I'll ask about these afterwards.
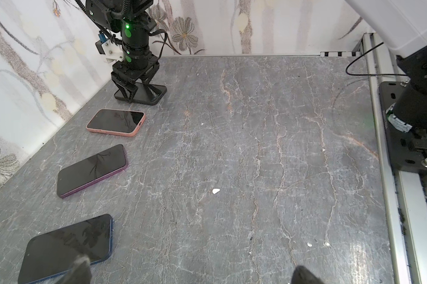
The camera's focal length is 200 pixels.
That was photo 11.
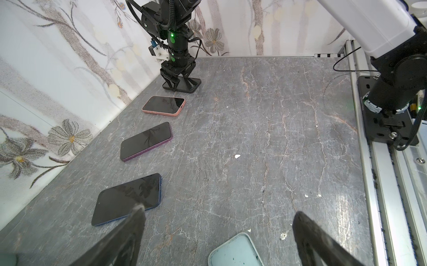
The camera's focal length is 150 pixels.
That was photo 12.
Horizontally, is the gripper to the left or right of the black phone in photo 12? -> right
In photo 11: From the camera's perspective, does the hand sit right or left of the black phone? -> right
